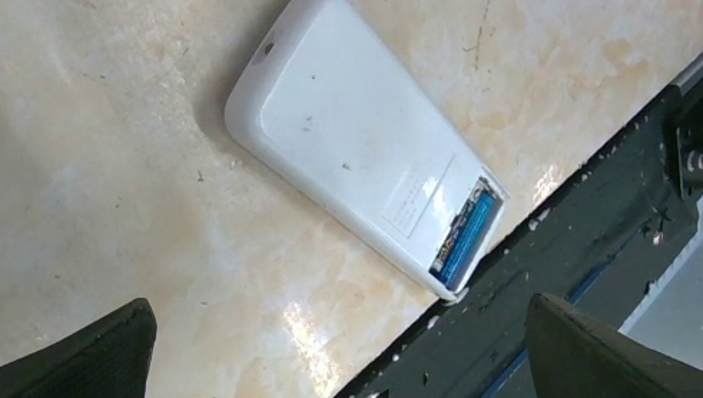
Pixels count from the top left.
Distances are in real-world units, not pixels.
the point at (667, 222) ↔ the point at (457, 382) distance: 193 mm.
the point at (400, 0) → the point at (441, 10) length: 22 mm.
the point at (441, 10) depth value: 240 mm.
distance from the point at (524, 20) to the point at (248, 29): 137 mm.
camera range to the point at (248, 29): 189 mm.
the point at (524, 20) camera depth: 272 mm.
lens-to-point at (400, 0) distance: 225 mm.
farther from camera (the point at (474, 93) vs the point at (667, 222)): The point at (667, 222).
